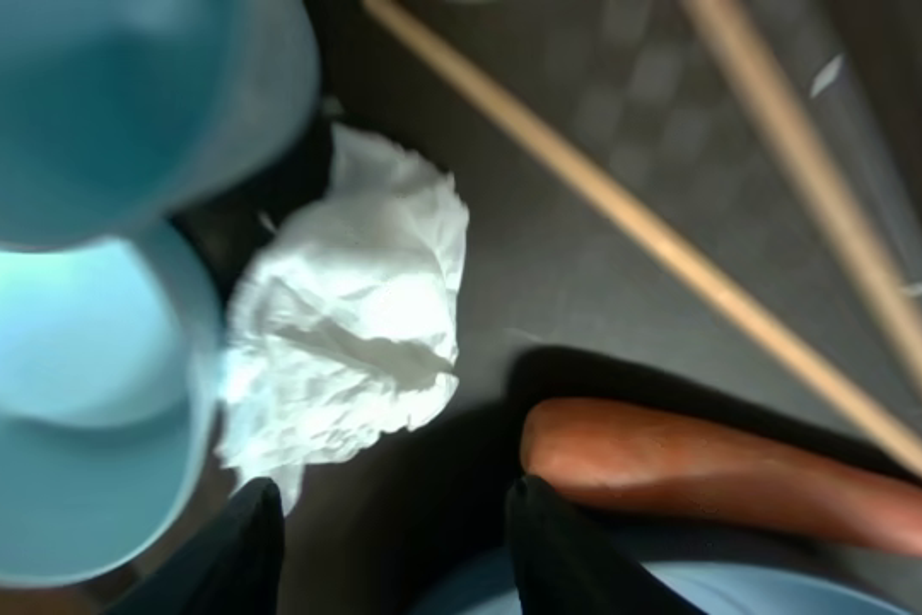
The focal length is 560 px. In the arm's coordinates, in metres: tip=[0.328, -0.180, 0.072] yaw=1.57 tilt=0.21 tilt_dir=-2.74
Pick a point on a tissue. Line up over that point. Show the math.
Tissue: pixel (340, 356)
Where the gripper would land: (414, 352)
Error right in the picture: about -0.014 m
Error up in the picture: about 0.014 m
Picture right, in the arm's axes = (cos(yaw), sin(yaw)) = (cos(1.57), sin(1.57)) = (0.001, 1.000)
Picture up, in the arm's axes = (-sin(yaw), cos(yaw)) = (-1.000, 0.001)
Move = error right * picture right + error up * picture up = -0.014 * (0.001, 1.000) + 0.014 * (-1.000, 0.001) = (-0.014, -0.014) m
Target = tip + move = (0.328, -0.180) + (-0.014, -0.014) = (0.314, -0.194) m
Length of the move = sqrt((-0.014)^2 + (-0.014)^2) = 0.01980 m
Lined up to begin with (within 0.02 m)? 0.01980 < 0.02, so yes
